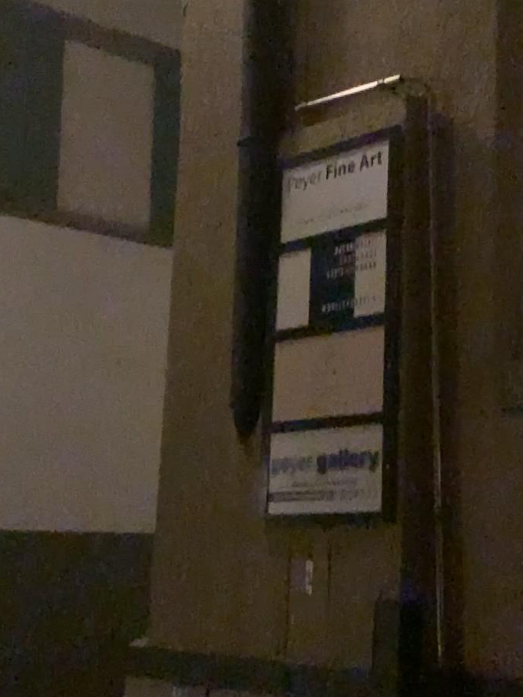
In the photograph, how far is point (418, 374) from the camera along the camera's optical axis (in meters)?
2.93

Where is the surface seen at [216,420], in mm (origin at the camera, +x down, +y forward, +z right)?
(197, 3392, -123)

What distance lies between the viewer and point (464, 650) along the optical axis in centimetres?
283

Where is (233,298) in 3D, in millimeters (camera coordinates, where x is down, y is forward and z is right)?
(-140, 3481, -78)

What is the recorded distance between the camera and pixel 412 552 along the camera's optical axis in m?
2.86

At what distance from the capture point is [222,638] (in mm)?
3256

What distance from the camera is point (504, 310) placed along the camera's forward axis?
2905mm

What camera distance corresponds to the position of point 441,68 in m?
3.11

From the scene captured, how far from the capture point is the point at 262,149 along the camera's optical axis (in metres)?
3.56

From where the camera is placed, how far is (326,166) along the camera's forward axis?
3242 millimetres

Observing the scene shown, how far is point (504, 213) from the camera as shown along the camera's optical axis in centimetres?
295

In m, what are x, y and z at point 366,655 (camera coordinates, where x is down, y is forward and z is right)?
(0.72, 2.88, 0.25)
